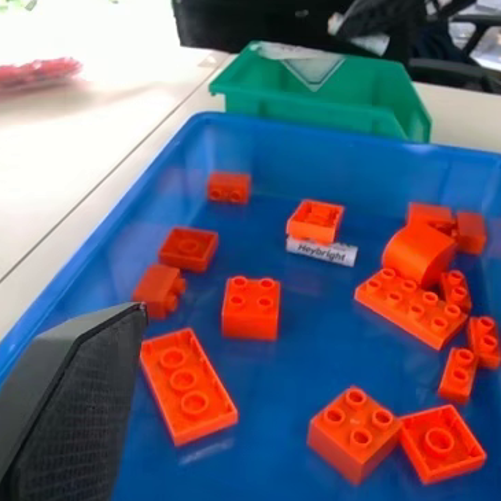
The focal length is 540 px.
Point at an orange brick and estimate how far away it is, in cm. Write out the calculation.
Position in the image: (356, 430)
Endpoints: (326, 407), (382, 458)
Size in the image = √((382 − 326)² + (458 − 407)²) = 76 px
True size ≈ 3.1 cm
Distance from the camera = focal length × true size / size in the image = 540 × 3.1 / 76 = 22.0 cm
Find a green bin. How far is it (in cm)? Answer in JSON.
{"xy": [368, 94], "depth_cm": 48.2}
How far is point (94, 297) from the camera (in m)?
0.254
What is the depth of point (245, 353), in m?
0.279
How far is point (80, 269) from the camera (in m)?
0.241
